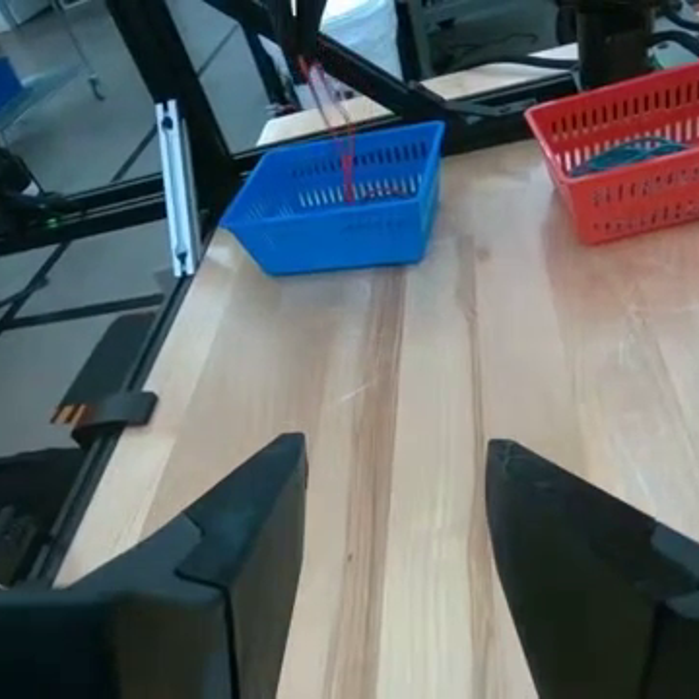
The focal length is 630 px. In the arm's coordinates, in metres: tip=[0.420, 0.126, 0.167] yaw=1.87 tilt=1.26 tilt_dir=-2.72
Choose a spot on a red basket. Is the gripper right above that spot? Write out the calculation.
Red basket: pixel (690, 119)
Spot straight below the gripper: below the image
Offset right in the image: about 0.195 m
Offset up in the image: about 0.372 m
Image right, in the arm's axes = (cos(yaw), sin(yaw)) = (cos(1.87), sin(1.87)) = (-0.295, 0.956)
Image up, in the arm's axes = (-sin(yaw), cos(yaw)) = (-0.956, -0.295)
Move = offset right * image right + offset up * image up = 0.195 * (-0.295, 0.956) + 0.372 * (-0.956, -0.295) = (-0.413, 0.077) m
New position = tip + move = (0.420, 0.126) + (-0.413, 0.077) = (0.007, 0.203) m
Distance to move = sqrt((-0.413)^2 + 0.077^2) = 0.420 m
Lined up (within 0.02 m)? 0.420 >= 0.02, so no
